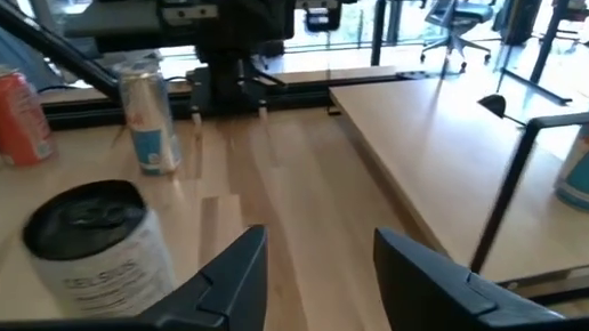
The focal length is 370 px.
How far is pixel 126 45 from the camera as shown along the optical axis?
912 millimetres

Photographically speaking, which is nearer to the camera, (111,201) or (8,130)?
(111,201)

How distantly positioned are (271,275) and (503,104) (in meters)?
0.467

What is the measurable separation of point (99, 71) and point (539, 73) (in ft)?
11.280

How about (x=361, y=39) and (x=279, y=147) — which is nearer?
(x=279, y=147)

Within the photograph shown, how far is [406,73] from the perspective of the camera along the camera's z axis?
72.2 centimetres

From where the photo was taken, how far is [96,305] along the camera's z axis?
0.525ft

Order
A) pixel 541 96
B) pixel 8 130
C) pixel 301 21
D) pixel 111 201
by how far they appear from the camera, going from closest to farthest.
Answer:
pixel 111 201, pixel 301 21, pixel 8 130, pixel 541 96

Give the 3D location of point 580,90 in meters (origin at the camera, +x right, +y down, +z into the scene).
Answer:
(2.236, -0.584, 2.879)

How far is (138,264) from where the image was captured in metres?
0.163

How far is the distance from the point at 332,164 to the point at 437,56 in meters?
3.496

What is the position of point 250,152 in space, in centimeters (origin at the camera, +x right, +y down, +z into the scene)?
(-6.1, -1.8, 52.0)

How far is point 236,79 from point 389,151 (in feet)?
0.949

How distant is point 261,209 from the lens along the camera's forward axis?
0.416 m

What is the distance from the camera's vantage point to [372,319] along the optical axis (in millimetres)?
297

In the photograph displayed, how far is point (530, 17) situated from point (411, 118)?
11.034 ft

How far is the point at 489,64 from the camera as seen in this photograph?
131.81 inches

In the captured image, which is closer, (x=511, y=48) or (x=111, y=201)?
(x=111, y=201)

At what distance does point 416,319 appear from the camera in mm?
77

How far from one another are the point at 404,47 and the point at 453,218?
12.095 ft

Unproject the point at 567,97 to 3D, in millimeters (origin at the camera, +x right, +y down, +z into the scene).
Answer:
(2065, -512, 2781)

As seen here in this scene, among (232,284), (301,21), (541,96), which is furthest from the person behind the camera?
(541,96)

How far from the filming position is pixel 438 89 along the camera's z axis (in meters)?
0.589
